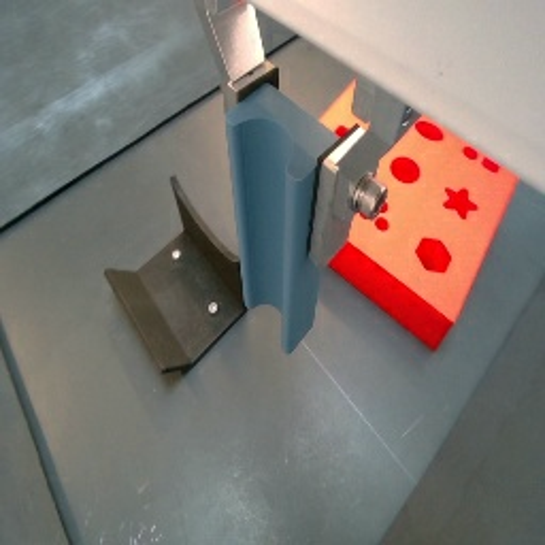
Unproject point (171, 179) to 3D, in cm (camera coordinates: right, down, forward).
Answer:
(-10.5, -7.9, 36.9)

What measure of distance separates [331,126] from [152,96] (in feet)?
0.915

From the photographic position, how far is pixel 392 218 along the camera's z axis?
1.192 ft

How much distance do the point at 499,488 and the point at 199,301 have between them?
0.299 metres

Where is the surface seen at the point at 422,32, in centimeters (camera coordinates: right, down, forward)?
(3.0, -3.5, 6.3)

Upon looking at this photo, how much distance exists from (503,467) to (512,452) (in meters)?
0.013

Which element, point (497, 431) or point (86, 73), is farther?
point (86, 73)

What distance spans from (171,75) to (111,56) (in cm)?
8.6

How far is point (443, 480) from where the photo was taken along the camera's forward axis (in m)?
0.278

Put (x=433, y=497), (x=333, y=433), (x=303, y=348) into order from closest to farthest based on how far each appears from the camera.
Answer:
1. (x=433, y=497)
2. (x=333, y=433)
3. (x=303, y=348)

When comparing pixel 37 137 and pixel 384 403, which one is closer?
pixel 384 403

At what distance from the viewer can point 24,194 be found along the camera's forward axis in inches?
17.53

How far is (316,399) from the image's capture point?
33.2 cm

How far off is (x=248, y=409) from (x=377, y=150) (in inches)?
10.37

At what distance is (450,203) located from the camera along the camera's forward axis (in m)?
0.370

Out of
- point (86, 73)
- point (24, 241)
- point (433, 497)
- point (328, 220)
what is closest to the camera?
point (328, 220)

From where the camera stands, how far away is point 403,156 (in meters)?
0.404

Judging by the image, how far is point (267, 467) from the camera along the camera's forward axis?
1.006 ft

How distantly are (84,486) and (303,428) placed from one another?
0.679ft

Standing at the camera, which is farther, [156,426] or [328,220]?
[156,426]

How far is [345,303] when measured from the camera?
0.377 meters

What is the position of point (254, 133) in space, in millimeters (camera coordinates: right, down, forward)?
(-5, -40, 127)

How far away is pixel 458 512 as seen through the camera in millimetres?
253
